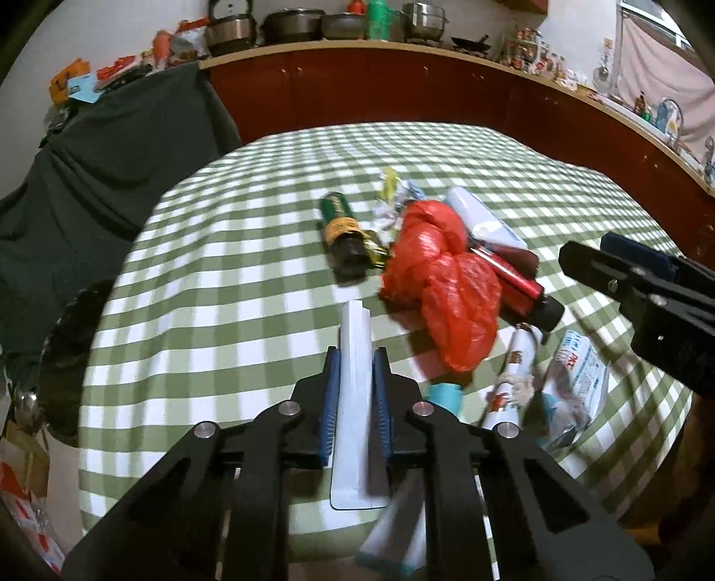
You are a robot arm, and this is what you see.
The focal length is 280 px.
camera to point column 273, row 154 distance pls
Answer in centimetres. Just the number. 34.3
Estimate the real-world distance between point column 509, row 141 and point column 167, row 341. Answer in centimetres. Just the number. 62.8
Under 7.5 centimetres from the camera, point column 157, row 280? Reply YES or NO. NO
